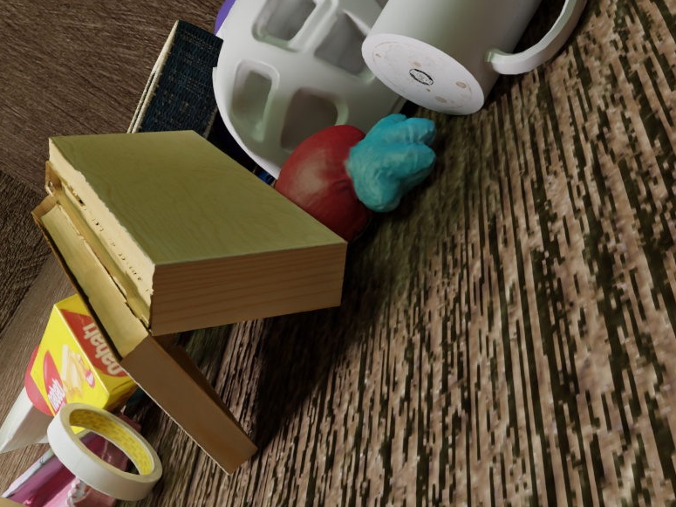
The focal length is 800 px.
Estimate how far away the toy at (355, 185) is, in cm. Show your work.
Opposite edges: (426, 118), (321, 223)
True span ≈ 10.1 cm
Apparent span = √((426 − 321)² + (223 − 118)²) = 148 px
Depth = focal length × true span / apparent span = 800 × 10.1 / 148 = 54.6 cm
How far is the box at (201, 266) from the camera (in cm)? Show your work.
Opposite edges: (58, 136), (303, 312)
True span ≈ 21.1 cm
Apparent span = √((303 − 58)² + (312 − 136)²) = 302 px
Depth = focal length × true span / apparent span = 800 × 21.1 / 302 = 55.9 cm
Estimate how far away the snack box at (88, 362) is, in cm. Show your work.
Opposite edges: (53, 306), (120, 408)
True span ≈ 11.4 cm
Apparent span = √((120 − 53)² + (408 − 306)²) = 122 px
Depth = focal length × true span / apparent span = 800 × 11.4 / 122 = 74.8 cm
